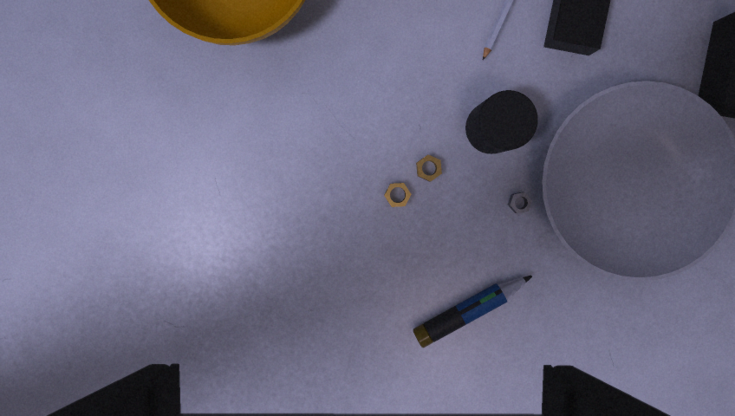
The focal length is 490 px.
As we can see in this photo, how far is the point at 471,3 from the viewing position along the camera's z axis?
15.83 inches

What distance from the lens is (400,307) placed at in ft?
1.364

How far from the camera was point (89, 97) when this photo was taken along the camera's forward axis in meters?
0.409

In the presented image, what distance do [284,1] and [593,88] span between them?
0.263m

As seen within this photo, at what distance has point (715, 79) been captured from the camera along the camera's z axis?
386mm

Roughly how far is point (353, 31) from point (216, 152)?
15.2 centimetres

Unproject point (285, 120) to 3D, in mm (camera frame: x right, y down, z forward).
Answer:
(-68, -73, 408)

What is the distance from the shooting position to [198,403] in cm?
42.1

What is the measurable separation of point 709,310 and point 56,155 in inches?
22.31

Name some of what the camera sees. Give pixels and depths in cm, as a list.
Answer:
- bowl (641, 181): 40.4 cm
- nut (437, 168): 39.9 cm
- block (576, 25): 38.1 cm
- marker (467, 311): 39.8 cm
- cylinder (502, 122): 35.6 cm

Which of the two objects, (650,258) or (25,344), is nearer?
(650,258)

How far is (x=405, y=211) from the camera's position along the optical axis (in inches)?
16.20

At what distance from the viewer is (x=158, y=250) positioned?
1.361ft

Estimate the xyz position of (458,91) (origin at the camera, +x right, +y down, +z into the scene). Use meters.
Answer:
(0.075, -0.097, 0.406)

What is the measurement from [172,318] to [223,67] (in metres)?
0.217

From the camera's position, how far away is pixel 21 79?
40.8 cm
